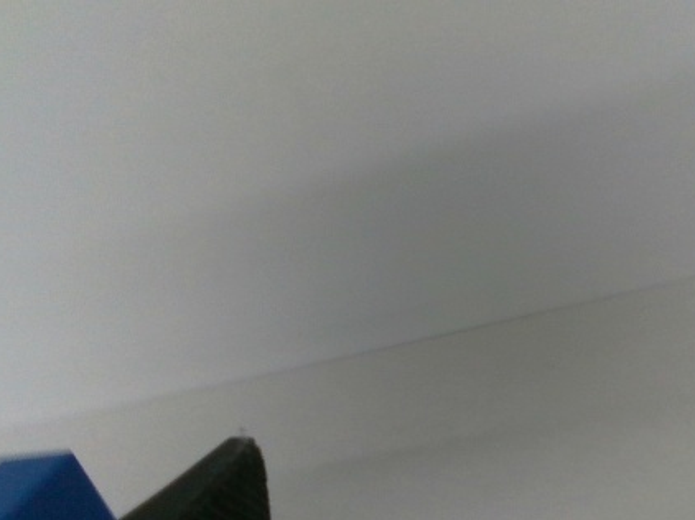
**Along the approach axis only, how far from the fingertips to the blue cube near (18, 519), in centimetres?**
Estimated 18.5 centimetres.

